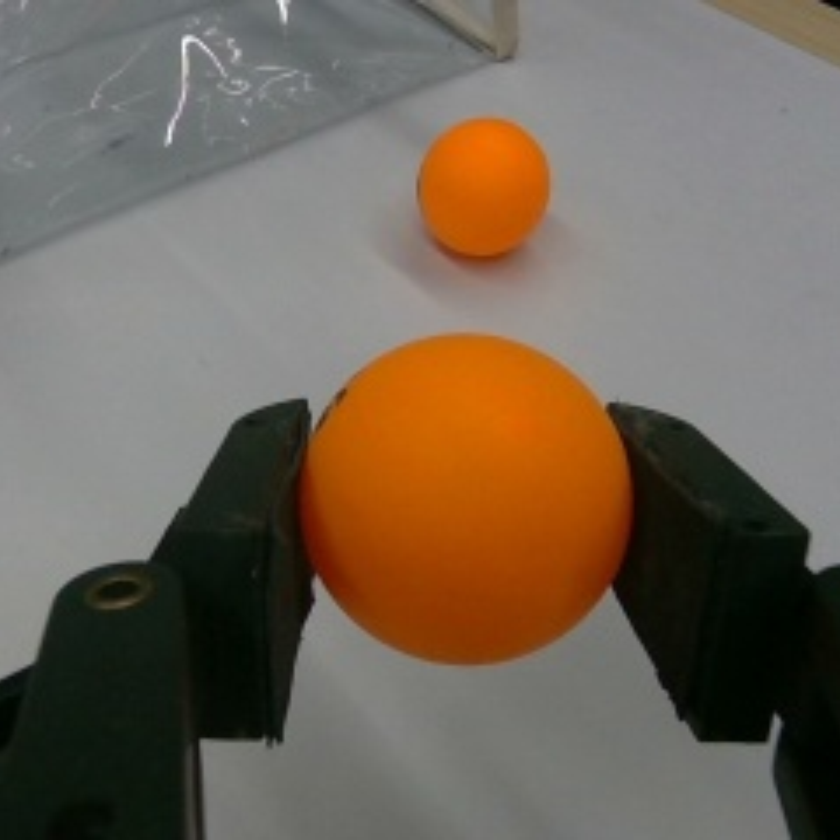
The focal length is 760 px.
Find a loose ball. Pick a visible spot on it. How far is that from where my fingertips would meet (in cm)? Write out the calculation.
Where the fingertips would meet: pixel (454, 463), depth ≈ 11.2 cm
Loose ball: pixel (484, 187), depth ≈ 21.5 cm
Forward = object depth − fingertip depth = 21.5 − 11.2 = 10.3 cm
Right of the fingertips ≈ 1.7 cm
Down from the fingertips ≈ -7.2 cm
Distance = √(forward² + right² + down²) = √(10.3² + 1.7² + (-7.2)²) = 12.7 cm
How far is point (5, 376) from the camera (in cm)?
20.7
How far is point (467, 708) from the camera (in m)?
0.159
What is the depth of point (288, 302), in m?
0.227
